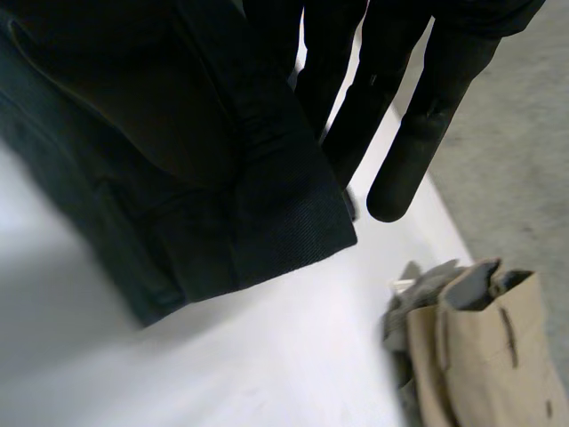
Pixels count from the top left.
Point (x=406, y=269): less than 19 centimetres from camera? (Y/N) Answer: N
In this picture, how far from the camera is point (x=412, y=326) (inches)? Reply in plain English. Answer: From the lens, point (x=412, y=326) is about 12.7 inches away.
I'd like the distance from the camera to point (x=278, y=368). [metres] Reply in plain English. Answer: The distance from the camera to point (x=278, y=368) is 0.258 metres.
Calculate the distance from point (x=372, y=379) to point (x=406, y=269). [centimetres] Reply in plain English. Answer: From point (x=372, y=379) to point (x=406, y=269) it is 17.2 centimetres.
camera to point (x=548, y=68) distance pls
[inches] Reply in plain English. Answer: The range from the camera to point (x=548, y=68) is 21.8 inches.
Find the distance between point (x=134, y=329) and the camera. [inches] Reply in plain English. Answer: Seen from the camera, point (x=134, y=329) lies at a depth of 8.0 inches.
